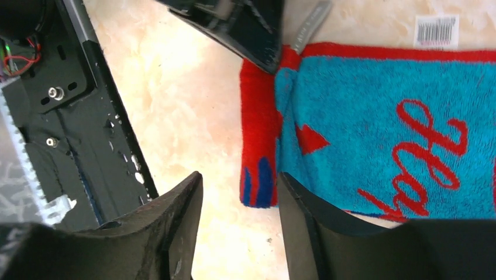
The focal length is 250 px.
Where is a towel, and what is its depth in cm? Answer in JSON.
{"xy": [369, 119], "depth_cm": 19.1}
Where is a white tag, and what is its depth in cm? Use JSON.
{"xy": [436, 27], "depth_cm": 19.1}
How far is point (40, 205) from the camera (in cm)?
26.2
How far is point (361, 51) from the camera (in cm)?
19.0
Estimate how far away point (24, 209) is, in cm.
26.6
